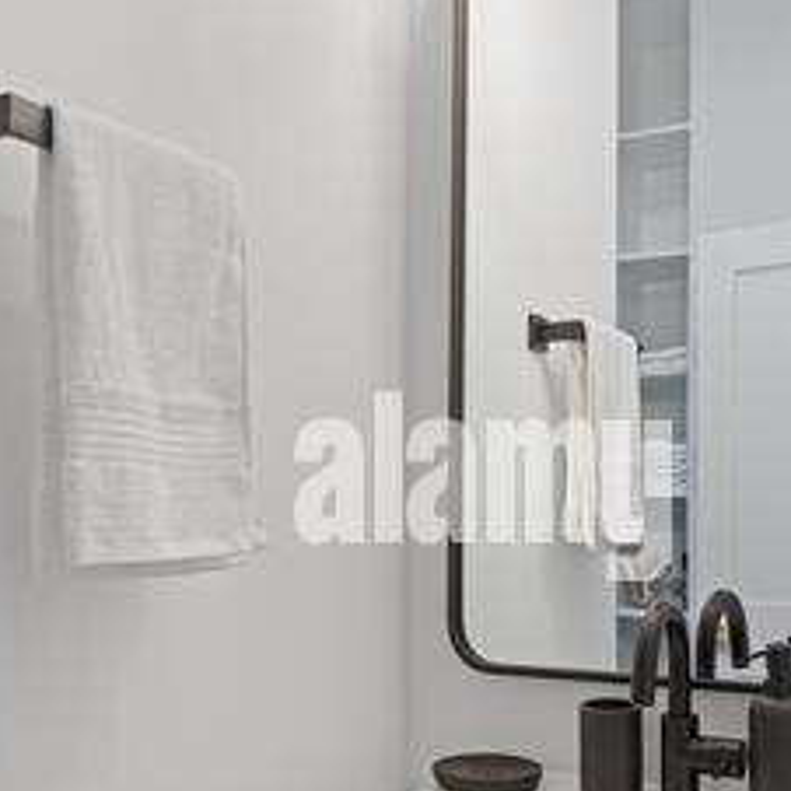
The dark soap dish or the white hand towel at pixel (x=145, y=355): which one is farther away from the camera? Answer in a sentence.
The farther one is the dark soap dish.

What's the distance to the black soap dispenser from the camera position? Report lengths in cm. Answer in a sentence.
The depth is 145 cm.

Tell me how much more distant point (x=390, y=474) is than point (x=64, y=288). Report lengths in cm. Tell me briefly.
Estimated 51 cm.

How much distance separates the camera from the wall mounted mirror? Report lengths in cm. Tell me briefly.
Depth: 158 cm.

